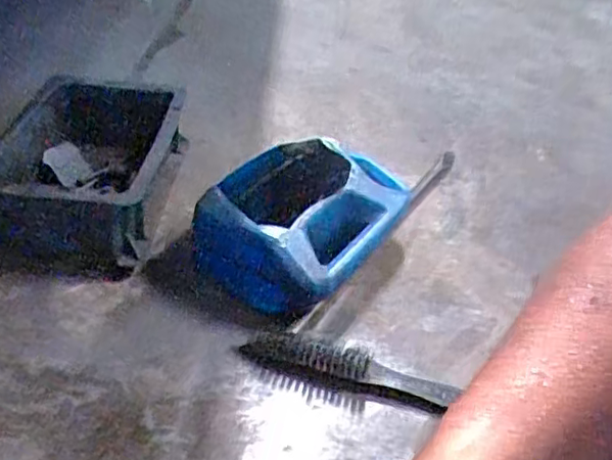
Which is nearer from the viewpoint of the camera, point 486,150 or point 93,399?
point 93,399

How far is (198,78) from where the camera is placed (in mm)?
1326

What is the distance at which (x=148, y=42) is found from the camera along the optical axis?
4.370 ft

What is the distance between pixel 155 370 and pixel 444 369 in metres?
0.329

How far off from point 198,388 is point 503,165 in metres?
0.697

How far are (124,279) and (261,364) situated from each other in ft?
0.719

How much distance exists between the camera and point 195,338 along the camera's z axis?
74.9 centimetres

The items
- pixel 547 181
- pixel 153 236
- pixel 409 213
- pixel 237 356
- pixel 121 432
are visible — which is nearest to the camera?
pixel 121 432

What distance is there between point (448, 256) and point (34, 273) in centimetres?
55.9

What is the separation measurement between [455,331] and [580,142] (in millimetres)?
568

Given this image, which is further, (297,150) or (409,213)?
(409,213)

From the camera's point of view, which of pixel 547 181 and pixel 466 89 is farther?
pixel 466 89

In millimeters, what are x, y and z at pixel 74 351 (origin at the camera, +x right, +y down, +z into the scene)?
(-266, 139, 732)

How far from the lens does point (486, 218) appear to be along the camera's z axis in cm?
100.8

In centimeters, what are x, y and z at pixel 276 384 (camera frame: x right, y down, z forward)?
(-3.3, 17.2, 71.3)

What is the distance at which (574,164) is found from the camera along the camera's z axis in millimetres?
1137

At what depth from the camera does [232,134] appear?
3.748 ft

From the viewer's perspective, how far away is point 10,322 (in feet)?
2.492

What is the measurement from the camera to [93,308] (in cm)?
78.3

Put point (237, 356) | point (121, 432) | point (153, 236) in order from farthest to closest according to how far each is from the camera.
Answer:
point (153, 236)
point (237, 356)
point (121, 432)

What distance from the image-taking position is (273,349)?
72.7 cm

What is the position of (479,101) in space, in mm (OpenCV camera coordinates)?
(359, -265, 1325)

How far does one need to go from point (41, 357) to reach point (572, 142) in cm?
95.1
